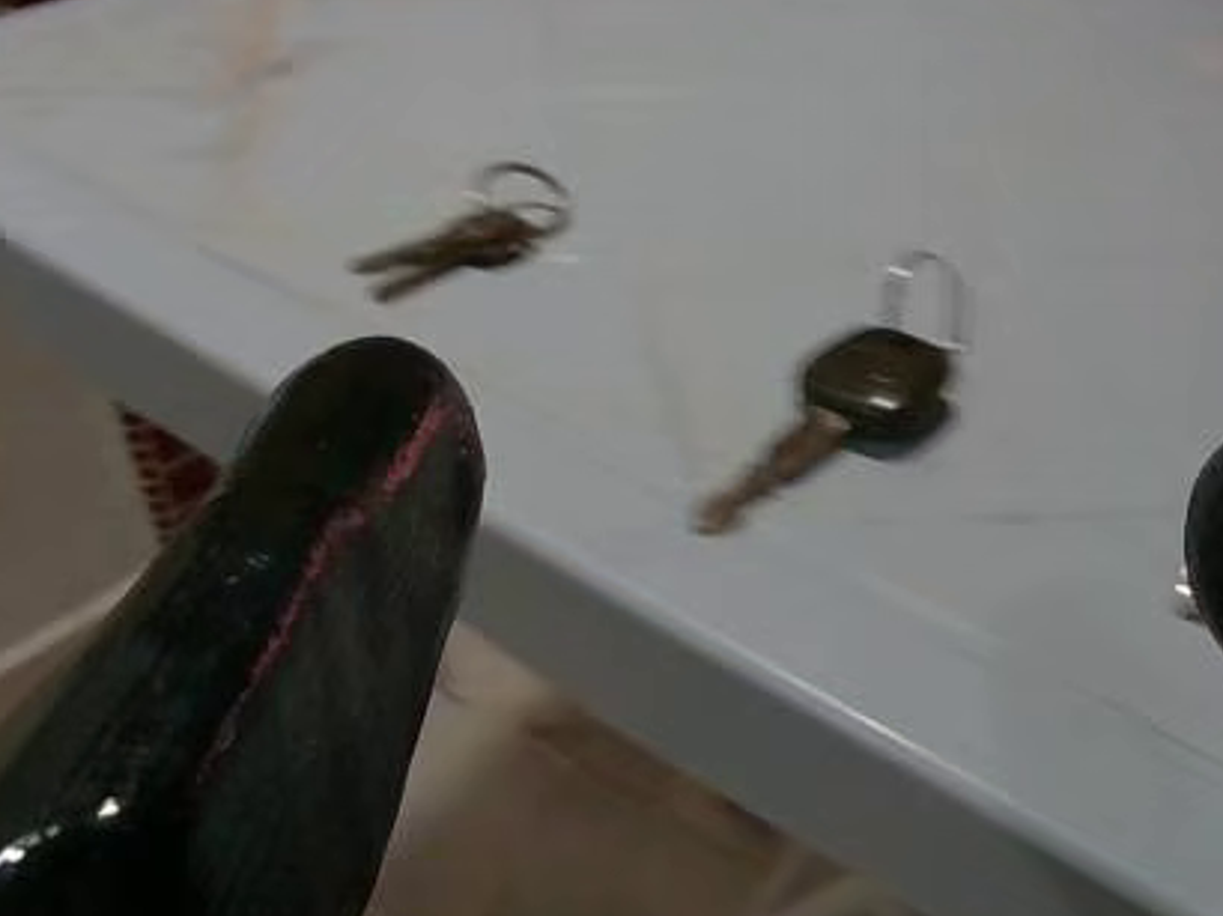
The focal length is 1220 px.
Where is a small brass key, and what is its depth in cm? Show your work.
Pixel: (872, 395)
Endpoints: (799, 377), (890, 455)
Span in pixels = sqrt((890 - 799)^2 + (455 - 377)^2) = 120 px
True span: about 2.9 cm
Depth = focal length * true span / span in pixels = 1220 * 2.9 / 120 = 29.5 cm
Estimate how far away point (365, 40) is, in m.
0.468
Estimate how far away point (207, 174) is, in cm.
37.3
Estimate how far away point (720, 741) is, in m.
0.243
